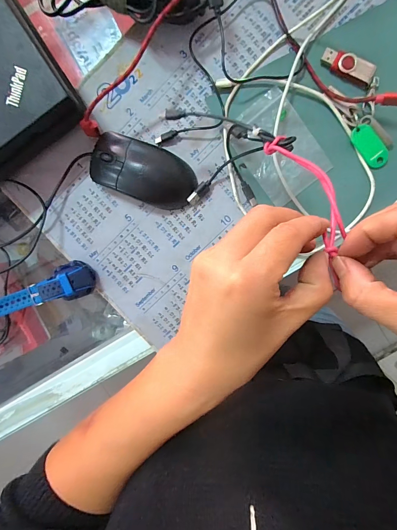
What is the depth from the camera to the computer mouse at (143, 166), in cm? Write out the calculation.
Edge pixels: (92, 151), (194, 192)
Actual size across the line of sight ≈ 11.5 cm
Apparent size = sqrt((194 - 92)^2 + (192 - 151)^2) = 110 px
Focal length ≈ 290 px
Depth = focal length * actual size / apparent size = 290 * 11.5 / 110 = 30.3 cm
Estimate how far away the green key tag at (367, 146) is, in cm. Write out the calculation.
Edge pixels: (355, 127), (384, 166)
Actual size across the line of sight ≈ 4.9 cm
Apparent size = sqrt((384 - 355)^2 + (166 - 127)^2) = 49 px
Depth = focal length * actual size / apparent size = 290 * 4.9 / 49 = 29.0 cm
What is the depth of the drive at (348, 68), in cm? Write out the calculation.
Edge pixels: (323, 54), (373, 79)
Actual size across the line of sight ≈ 5.5 cm
Apparent size = sqrt((373 - 323)^2 + (79 - 54)^2) = 56 px
Depth = focal length * actual size / apparent size = 290 * 5.5 / 56 = 28.5 cm
